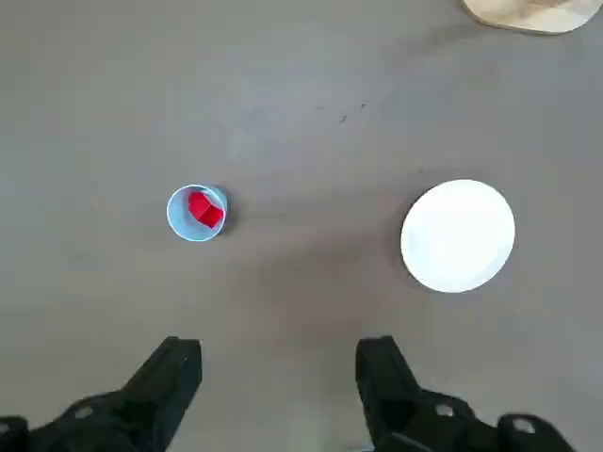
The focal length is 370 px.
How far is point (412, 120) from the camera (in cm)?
54.7
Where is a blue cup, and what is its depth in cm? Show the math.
Pixel: (185, 225)
Opposite edges: (197, 185), (197, 241)
Size in pixels = 241 − 185 = 56 px
Physical size ≈ 7.8 cm
Distance = focal length × physical size / size in pixels = 370 × 7.8 / 56 = 51.5 cm
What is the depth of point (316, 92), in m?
0.532
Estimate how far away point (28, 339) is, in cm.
59.7
